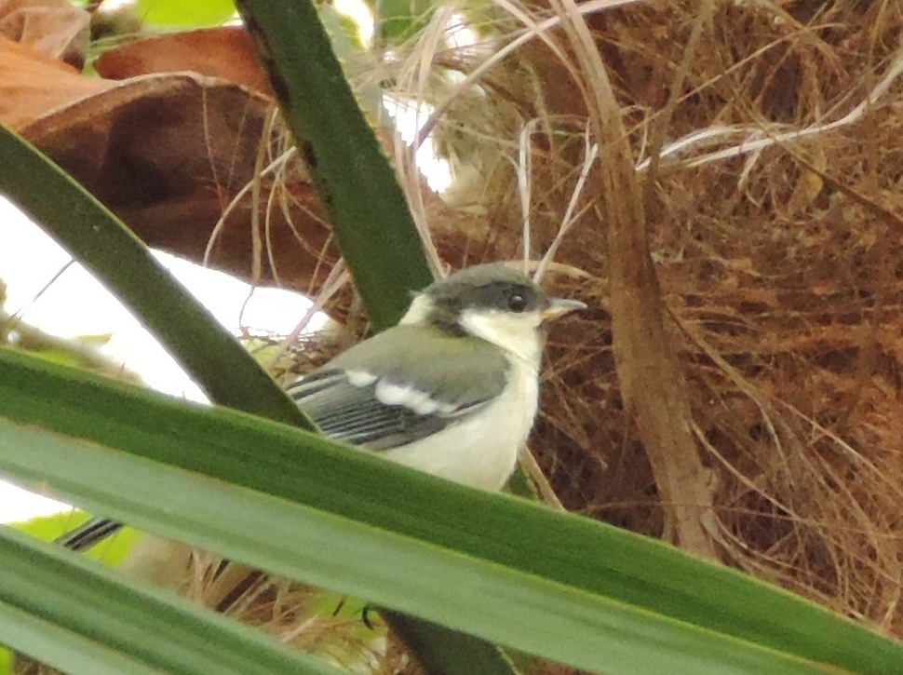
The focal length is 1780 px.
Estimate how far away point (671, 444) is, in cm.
36.5
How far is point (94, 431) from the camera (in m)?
0.25
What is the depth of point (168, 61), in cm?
39.4
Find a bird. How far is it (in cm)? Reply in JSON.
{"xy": [434, 382], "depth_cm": 43.1}
